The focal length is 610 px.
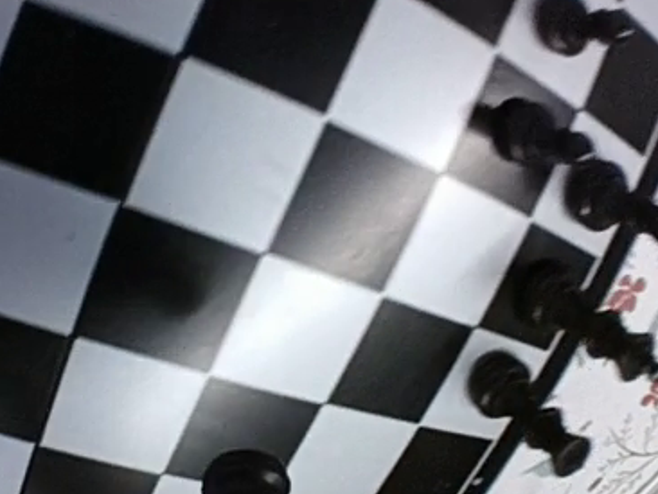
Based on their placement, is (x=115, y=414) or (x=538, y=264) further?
(x=538, y=264)

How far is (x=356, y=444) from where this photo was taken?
6.27 inches

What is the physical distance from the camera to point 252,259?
130mm

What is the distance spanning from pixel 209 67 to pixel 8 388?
0.083 m

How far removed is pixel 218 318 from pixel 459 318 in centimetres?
6.3

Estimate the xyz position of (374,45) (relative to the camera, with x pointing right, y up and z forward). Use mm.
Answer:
(10, 42, 123)

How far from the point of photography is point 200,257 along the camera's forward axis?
126mm

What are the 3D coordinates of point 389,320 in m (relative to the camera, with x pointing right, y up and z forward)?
(0.015, -0.018, 0.148)

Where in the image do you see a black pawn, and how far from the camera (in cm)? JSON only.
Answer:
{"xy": [247, 484], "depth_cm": 9.8}

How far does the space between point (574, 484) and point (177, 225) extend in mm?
206

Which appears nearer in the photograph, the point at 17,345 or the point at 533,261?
the point at 17,345

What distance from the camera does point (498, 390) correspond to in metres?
0.161

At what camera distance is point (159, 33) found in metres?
0.108

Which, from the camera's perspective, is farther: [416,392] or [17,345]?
[416,392]

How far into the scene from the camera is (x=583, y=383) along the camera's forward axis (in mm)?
211

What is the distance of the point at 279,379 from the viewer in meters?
0.143

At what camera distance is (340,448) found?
15.8 cm

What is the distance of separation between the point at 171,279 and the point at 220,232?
0.014m
